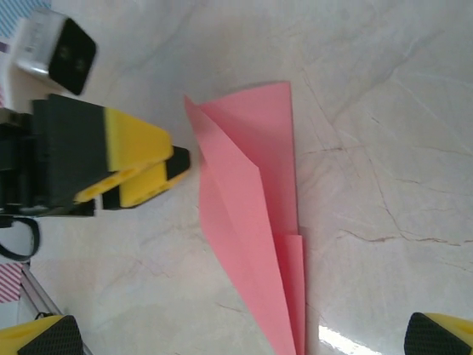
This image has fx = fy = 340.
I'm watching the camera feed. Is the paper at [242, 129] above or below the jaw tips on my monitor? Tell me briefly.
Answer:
In the camera image, the paper at [242, 129] is above the jaw tips.
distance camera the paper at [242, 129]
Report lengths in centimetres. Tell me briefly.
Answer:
It's about 24.0 centimeters away.
